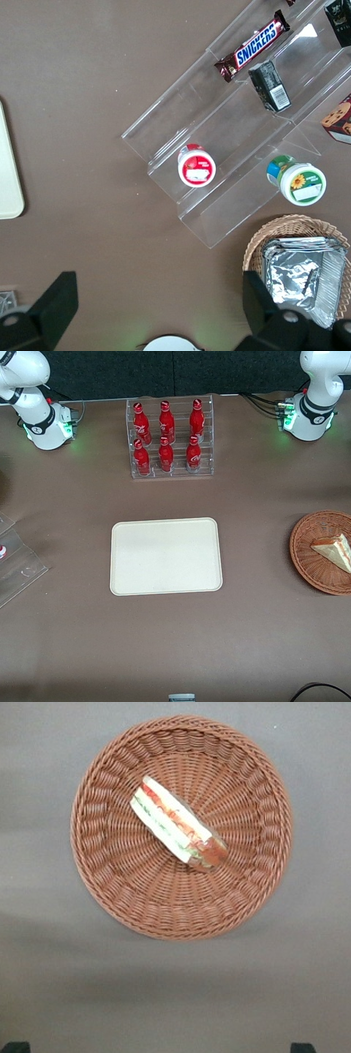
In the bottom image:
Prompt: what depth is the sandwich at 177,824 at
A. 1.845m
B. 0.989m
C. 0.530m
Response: C. 0.530m

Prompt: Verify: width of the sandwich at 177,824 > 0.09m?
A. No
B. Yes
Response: A. No

